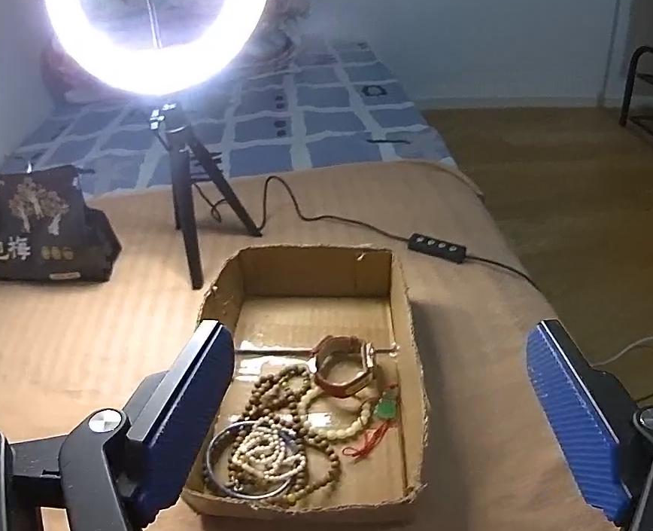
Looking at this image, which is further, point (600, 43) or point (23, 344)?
point (600, 43)

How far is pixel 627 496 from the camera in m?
0.061

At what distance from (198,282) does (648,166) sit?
1.578 metres

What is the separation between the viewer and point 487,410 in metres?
0.373

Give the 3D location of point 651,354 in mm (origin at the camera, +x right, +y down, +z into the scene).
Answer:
(640, 203, 757)

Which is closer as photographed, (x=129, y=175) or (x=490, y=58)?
(x=129, y=175)

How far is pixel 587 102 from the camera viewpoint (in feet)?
5.938

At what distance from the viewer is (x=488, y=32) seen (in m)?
1.611

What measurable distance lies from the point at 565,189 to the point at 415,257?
98.6 cm

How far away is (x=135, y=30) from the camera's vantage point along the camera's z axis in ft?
1.339

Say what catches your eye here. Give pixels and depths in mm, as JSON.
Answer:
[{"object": "blue patterned sheet", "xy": [315, 109], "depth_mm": 987}, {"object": "bed", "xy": [14, 350], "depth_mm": 444}, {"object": "wooden floor", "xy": [616, 192], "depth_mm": 1241}, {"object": "snack bag", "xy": [22, 230], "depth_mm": 504}]

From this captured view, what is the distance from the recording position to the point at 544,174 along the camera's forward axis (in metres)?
1.353

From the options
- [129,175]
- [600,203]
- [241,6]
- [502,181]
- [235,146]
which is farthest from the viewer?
[502,181]

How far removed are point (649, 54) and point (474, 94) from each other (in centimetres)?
85.4

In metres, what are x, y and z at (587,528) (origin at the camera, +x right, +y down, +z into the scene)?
(0.188, 0.210, 0.272)

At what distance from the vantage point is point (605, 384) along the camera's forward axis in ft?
0.282

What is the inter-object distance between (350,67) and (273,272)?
38.99 inches

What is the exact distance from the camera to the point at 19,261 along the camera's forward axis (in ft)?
1.702
